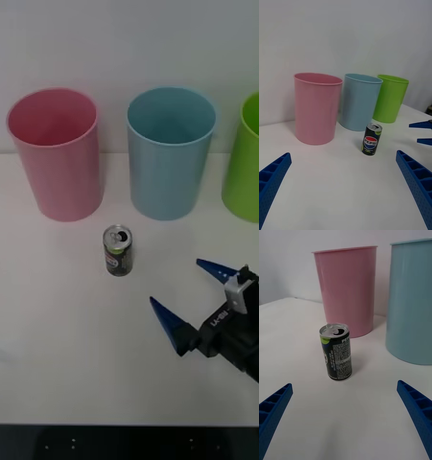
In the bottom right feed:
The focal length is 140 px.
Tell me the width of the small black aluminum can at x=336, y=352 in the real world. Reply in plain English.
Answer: 4.8 centimetres
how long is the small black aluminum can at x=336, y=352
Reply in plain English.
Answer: Somewhere around 11.2 centimetres.
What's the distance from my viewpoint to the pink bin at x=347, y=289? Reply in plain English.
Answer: Its depth is about 34.1 centimetres.
